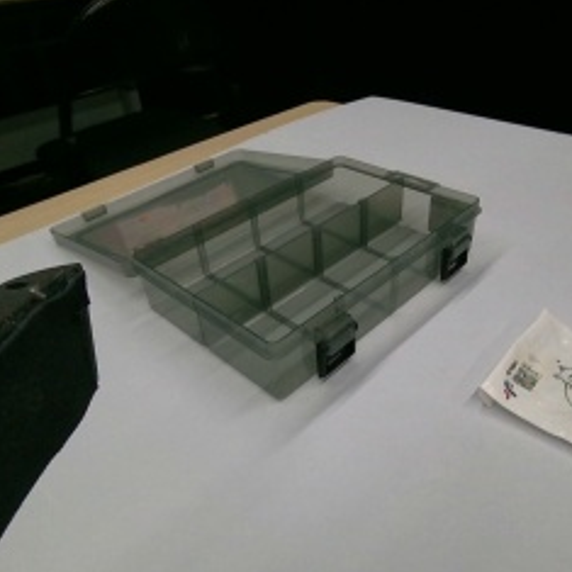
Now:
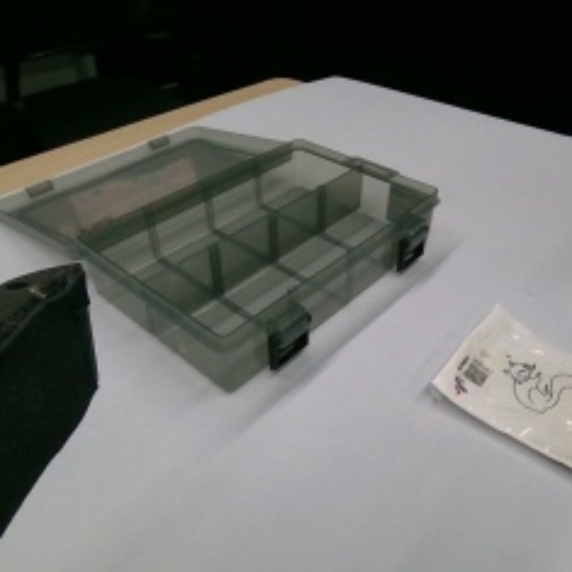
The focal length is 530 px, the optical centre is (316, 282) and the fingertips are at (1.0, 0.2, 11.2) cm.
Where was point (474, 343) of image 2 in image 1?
[522, 349]
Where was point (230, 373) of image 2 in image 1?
[279, 381]
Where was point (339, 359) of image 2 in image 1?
[386, 365]
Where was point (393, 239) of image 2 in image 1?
[435, 249]
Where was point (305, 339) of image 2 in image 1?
[352, 347]
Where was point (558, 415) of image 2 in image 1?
out of view
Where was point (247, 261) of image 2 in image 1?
[292, 275]
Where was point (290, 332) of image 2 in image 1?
[338, 339]
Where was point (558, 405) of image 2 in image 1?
out of view
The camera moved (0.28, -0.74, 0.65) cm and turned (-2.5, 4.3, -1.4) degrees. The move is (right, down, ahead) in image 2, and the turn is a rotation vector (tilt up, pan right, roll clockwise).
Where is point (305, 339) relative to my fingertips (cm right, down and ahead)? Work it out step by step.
In image 1: (352, 347)
Lens distortion: small
Corrected for the turn = (352, 347) rotated by (2.5, -4.3, 1.4) degrees = (311, 324)
Disparity in y = 324 - 339 = -15 px
Pixels from centre = 324 - 282 = 42 px
Depth = (focal length * move down - pixels from centre * move ahead) / disparity = (530 * (-0.74) - 42 * 0.65) / (-15) = (-392.2 - 27.3) / (-15) = -419.5 / (-15) = 28.0 cm
Right of the camera = (x - centre x) * depth / focal length = (305 - 316) * 28.0 / 530 = -0.6 cm
Down from the camera = (y - centre y) * depth / focal length = (339 - 282) * 28.0 / 530 = 3.0 cm
From the fingertips = (right, down, depth) - fingertips = (-0.6, 3.0, 28.0) - (1.0, 0.2, 11.2) = (-1.6, 2.8, 16.8) cm
Between the fingers? no
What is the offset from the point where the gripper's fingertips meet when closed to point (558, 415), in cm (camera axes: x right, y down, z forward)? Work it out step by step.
In image 1: out of view, so can't triangulate
Depth by eye: about 25.3 cm
Right of the camera = (x - centre x) * depth / focal length = (558 - 316) * 25.3 / 530 = 11.6 cm
Down from the camera = (y - centre y) * depth / focal length = (415 - 282) * 25.3 / 530 = 6.3 cm
From the fingertips = (right, down, depth) - fingertips = (11.6, 6.3, 25.3) - (1.0, 0.2, 11.2) = (10.6, 6.1, 14.1) cm
Between the fingers? no
